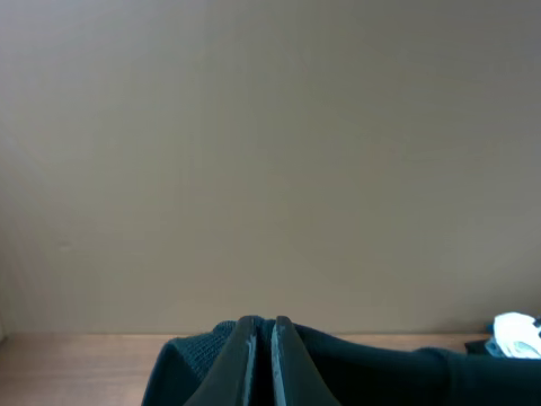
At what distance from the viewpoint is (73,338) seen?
848 mm

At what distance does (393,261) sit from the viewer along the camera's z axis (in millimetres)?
782

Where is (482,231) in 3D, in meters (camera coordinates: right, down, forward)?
(0.439, 0.059, 0.754)

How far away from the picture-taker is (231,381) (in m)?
0.062

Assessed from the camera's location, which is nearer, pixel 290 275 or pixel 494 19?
pixel 494 19

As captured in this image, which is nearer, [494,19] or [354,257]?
[494,19]

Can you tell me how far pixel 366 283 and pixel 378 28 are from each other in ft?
1.676

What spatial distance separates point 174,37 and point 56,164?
320 millimetres

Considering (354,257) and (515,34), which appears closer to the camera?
(515,34)

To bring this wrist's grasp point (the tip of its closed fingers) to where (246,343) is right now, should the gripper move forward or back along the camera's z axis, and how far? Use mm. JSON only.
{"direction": "back", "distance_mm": 19}

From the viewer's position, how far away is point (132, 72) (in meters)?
0.599

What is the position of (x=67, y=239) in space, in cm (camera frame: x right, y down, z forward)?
(-41.6, 7.5, 74.0)

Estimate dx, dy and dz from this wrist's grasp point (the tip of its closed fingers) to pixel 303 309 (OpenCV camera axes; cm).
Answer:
(7.8, 21.0, 74.3)

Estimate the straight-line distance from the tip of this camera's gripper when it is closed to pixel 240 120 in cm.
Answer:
57.5

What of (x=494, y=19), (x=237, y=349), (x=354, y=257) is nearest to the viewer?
(x=237, y=349)

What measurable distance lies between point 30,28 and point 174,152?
0.288 m

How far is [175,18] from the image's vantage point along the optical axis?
0.565 m

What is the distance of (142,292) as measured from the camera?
31.65 inches

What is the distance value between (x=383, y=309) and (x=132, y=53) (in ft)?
2.408

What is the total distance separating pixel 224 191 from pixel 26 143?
0.365 meters

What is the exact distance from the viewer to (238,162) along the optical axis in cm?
67.5

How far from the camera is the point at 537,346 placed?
0.686m

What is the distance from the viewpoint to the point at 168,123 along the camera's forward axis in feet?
2.101

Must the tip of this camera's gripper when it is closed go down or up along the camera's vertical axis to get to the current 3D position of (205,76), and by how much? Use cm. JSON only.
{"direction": "up", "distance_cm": 24.4}

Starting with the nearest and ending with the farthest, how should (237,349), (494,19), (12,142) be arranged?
(237,349)
(494,19)
(12,142)

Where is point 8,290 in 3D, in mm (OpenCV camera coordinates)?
(-579, 193, 794)

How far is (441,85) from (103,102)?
57.3 centimetres
